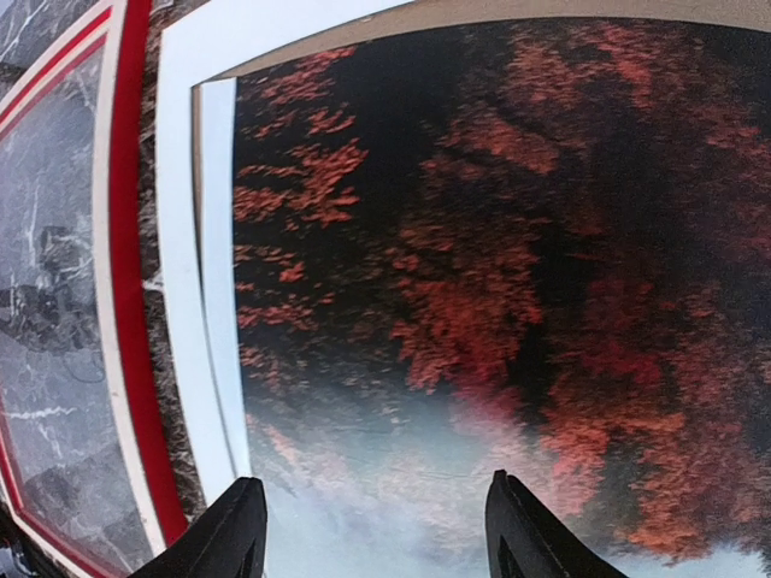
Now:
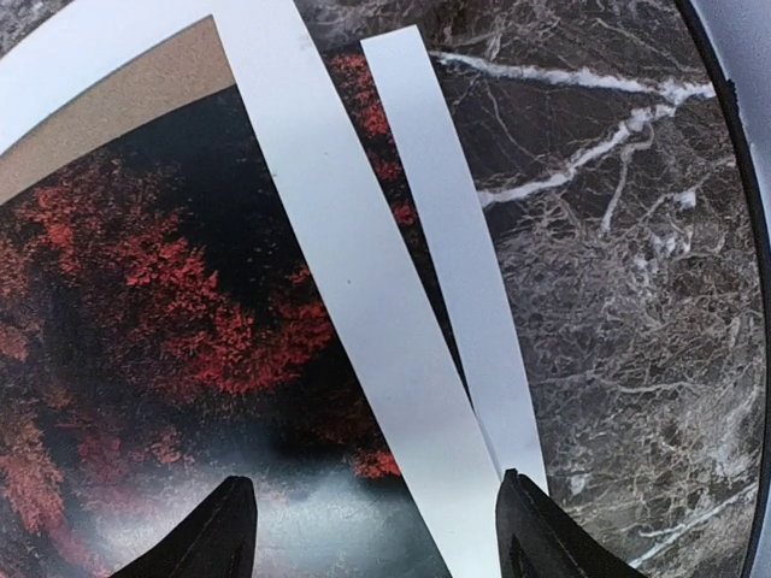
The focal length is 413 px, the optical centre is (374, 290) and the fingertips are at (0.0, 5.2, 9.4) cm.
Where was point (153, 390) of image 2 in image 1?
[711, 242]
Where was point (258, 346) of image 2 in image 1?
out of view
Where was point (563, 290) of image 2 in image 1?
out of view
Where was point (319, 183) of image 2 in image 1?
out of view
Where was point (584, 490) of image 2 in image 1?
out of view
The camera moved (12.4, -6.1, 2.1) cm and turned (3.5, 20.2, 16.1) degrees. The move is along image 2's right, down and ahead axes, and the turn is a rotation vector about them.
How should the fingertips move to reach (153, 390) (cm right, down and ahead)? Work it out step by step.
Same point in image 1: (711, 242)
Lens distortion: too large to triangulate
Depth by eye ≈ 11.0 cm
Right of the camera ≈ -6.7 cm
Down from the camera ≈ 3.0 cm
From the fingertips = (right, down, depth) - fingertips = (-6.7, 3.0, 11.0) - (0.0, 5.2, 9.4) = (-6.7, -2.2, 1.6) cm
Would closing now pinch that exact spot? no
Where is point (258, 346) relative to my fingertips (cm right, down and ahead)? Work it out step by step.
Same point in image 1: out of view, so can't triangulate
Depth by eye ≈ 11.0 cm
Right of the camera = (x - centre x) × depth / focal length = (258 - 374) × 11.0 / 413 = -3.1 cm
Down from the camera = (y - centre y) × depth / focal length = (346 - 290) × 11.0 / 413 = 1.5 cm
From the fingertips = (right, down, depth) - fingertips = (-3.1, 1.5, 11.0) - (0.0, 5.2, 9.4) = (-3.1, -3.7, 1.6) cm
Would closing now pinch that exact spot? no
